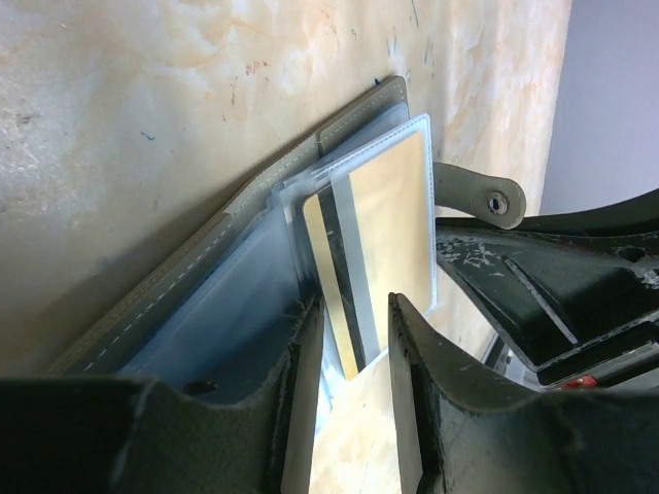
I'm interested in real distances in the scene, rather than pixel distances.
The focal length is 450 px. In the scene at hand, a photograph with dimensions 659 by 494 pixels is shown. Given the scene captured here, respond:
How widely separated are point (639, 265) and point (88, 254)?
0.178 m

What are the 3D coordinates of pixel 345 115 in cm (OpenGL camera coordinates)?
(0.5, 4.3, -14.7)

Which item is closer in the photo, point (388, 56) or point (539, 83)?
point (388, 56)

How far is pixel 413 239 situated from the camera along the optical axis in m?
0.172

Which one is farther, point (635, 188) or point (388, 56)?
point (635, 188)

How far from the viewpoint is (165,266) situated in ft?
0.335

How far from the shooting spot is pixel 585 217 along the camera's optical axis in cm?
18.5

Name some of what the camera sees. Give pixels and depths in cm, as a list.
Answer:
- gold card [378, 237]: 15.4 cm

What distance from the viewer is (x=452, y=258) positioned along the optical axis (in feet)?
0.624

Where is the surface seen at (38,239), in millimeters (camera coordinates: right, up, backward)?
(-51, 1, -80)

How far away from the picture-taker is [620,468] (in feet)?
0.093

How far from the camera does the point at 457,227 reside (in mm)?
186

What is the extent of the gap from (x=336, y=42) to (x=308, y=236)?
2.39 inches

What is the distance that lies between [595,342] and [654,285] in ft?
0.106

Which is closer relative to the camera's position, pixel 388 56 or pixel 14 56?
pixel 14 56

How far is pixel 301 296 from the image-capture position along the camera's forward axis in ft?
0.464

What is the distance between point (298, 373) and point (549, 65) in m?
0.431

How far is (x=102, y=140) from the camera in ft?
0.280
